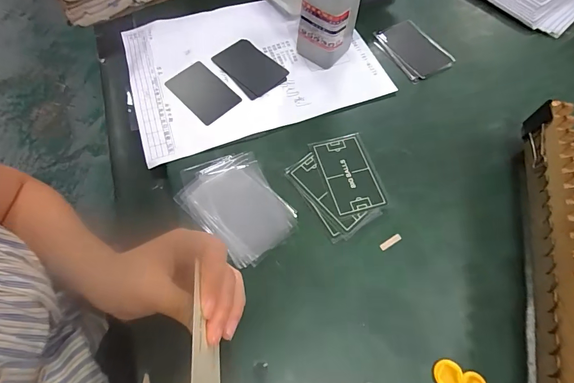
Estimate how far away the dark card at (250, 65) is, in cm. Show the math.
Endpoints: (229, 46), (273, 88)
Physical size ≈ 7.7 cm
Size in pixels = √((273 − 229)² + (88 − 46)²) = 61 px
Focal length ≈ 350 px
Depth = focal length × physical size / size in pixels = 350 × 7.7 / 61 = 44.2 cm
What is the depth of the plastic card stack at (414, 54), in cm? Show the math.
Endpoints: (374, 33), (454, 61)
Physical size ≈ 11.0 cm
Size in pixels = √((454 − 374)² + (61 − 33)²) = 85 px
Depth = focal length × physical size / size in pixels = 350 × 11.0 / 85 = 45.3 cm
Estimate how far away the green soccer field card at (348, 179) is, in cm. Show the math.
Endpoints: (335, 138), (364, 211)
Physical size ≈ 8.0 cm
Size in pixels = √((364 − 335)² + (211 − 138)²) = 79 px
Depth = focal length × physical size / size in pixels = 350 × 8.0 / 79 = 35.4 cm
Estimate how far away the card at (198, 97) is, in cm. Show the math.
Endpoints: (181, 71), (224, 113)
Physical size ≈ 7.3 cm
Size in pixels = √((224 − 181)² + (113 − 71)²) = 60 px
Depth = focal length × physical size / size in pixels = 350 × 7.3 / 60 = 42.6 cm
